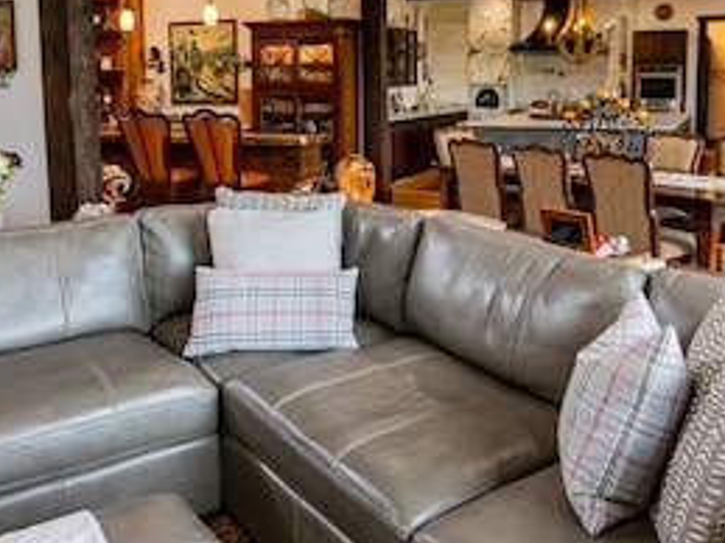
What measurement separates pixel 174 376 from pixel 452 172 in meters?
2.99

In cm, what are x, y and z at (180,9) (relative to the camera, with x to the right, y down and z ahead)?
(-208, -301, 835)

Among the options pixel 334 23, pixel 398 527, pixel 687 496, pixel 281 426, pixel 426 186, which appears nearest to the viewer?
pixel 687 496

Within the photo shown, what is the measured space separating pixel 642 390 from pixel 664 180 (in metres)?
3.12

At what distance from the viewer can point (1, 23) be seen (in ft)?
14.0

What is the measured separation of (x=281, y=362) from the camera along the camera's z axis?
8.13 ft

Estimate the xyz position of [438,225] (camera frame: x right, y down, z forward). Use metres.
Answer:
(0.26, -0.17, 2.63)

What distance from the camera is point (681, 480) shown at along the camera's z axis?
1.42 m

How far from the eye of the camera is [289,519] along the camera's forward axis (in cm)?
214

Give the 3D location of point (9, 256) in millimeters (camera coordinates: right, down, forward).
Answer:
(-1204, -68, 2635)

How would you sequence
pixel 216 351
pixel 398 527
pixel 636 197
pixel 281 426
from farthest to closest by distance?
pixel 636 197 > pixel 216 351 > pixel 281 426 > pixel 398 527

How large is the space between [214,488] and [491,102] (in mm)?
9850

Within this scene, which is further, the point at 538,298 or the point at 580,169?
the point at 580,169

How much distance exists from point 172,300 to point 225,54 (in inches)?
231

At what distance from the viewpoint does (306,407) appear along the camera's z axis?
7.06 feet

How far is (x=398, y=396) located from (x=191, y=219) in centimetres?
120

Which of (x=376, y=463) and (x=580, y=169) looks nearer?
(x=376, y=463)

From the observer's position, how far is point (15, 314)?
2.62 m

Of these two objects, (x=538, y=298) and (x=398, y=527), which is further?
(x=538, y=298)

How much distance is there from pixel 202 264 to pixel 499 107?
944 cm

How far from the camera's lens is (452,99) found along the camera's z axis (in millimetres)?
10981

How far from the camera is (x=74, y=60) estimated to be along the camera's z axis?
4076 millimetres

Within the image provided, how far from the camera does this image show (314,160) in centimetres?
658
